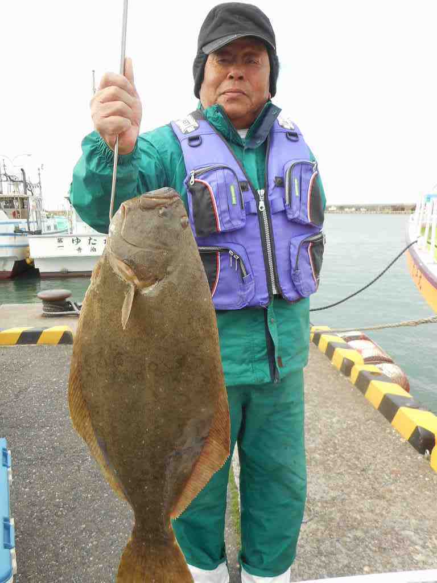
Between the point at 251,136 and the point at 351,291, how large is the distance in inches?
657

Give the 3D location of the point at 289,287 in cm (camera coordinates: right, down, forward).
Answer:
(37, -2, 217)

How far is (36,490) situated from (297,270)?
9.04ft

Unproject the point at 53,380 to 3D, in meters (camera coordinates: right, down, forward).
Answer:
(-2.14, 1.15, 5.41)

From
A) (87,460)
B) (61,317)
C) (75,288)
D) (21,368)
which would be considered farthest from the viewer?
(75,288)

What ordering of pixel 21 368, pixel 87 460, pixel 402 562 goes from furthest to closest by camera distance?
pixel 21 368 → pixel 87 460 → pixel 402 562

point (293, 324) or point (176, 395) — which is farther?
point (293, 324)

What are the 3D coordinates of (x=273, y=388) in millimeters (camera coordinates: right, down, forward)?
(289, 507, 2186)

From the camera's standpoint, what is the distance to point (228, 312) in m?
2.15

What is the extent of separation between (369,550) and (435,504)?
77 centimetres

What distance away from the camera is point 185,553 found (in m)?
2.28

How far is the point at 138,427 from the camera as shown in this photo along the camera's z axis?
1536 millimetres

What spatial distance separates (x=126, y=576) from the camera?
1.66 m

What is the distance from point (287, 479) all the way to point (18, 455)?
2.70 metres

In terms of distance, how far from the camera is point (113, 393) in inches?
59.7

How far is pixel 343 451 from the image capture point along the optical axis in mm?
3840

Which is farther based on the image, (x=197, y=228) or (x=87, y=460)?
(x=87, y=460)

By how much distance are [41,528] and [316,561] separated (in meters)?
1.89

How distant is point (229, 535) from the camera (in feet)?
9.43

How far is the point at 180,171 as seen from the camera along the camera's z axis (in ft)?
7.23

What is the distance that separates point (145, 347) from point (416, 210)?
1283cm

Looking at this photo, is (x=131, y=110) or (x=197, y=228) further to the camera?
(x=197, y=228)

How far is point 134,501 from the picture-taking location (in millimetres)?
1634
